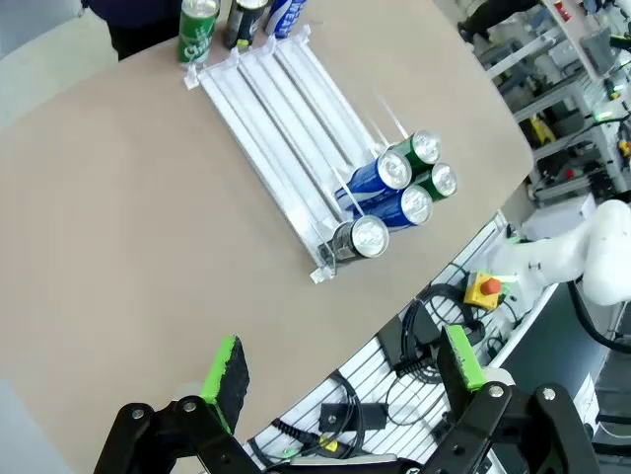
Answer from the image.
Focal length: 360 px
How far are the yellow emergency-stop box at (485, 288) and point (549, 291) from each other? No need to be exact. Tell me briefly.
roughly 31 centimetres
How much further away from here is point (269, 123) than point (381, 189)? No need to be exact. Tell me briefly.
by 8 centimetres
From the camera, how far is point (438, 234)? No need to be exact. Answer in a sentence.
I'd estimate 64 centimetres.
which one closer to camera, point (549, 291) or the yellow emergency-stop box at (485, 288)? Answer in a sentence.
The yellow emergency-stop box at (485, 288) is in front.
